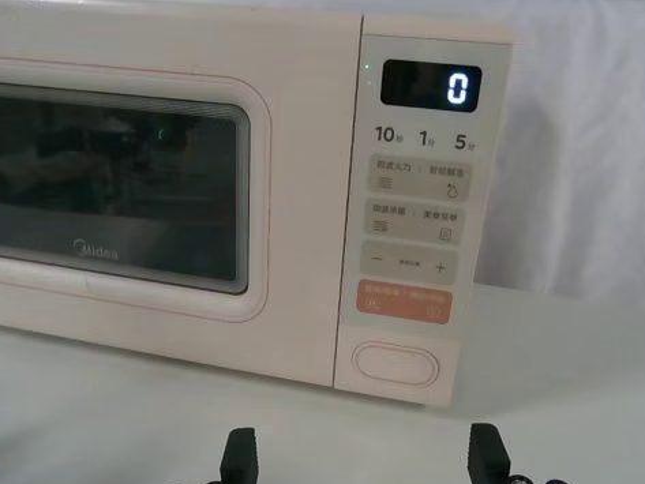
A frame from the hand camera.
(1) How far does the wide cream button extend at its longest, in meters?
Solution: 0.058
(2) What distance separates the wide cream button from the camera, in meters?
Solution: 0.357
